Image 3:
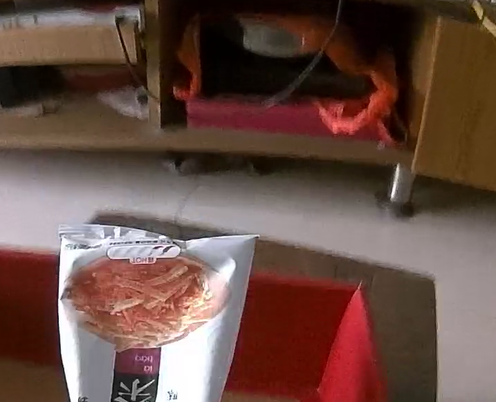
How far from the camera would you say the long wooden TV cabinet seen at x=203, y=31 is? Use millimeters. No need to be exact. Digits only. 771
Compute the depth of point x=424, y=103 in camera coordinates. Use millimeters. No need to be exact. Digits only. 687
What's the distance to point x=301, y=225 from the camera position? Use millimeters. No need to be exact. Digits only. 812
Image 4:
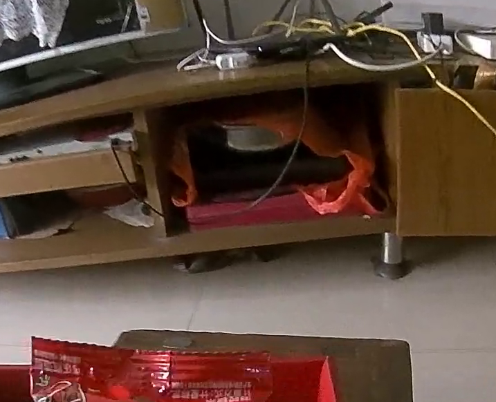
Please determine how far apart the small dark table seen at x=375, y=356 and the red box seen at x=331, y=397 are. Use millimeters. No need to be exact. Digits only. 146
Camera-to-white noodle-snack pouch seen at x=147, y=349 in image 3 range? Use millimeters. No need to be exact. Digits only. 132
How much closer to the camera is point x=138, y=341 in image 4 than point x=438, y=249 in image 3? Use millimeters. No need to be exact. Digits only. 343
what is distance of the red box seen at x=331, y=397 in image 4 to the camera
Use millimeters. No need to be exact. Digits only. 269
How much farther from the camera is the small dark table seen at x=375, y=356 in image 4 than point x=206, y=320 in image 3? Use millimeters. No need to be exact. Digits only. 264
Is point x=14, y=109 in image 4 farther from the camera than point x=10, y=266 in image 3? Yes
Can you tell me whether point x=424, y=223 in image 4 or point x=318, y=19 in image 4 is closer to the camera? point x=424, y=223 in image 4
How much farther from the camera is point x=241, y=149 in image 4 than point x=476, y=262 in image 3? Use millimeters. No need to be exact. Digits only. 117
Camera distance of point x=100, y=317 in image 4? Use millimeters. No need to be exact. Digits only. 889
